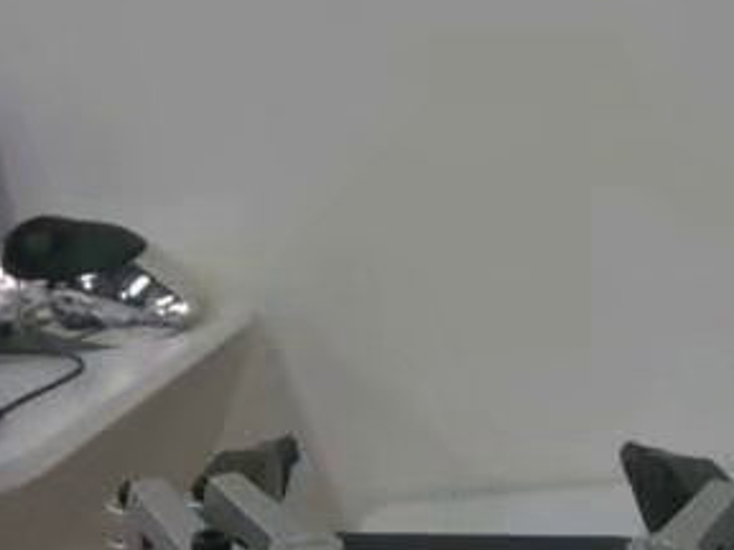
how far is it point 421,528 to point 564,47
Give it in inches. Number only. 16.8
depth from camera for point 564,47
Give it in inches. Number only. 27.0
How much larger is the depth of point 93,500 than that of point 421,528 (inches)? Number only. 6.0
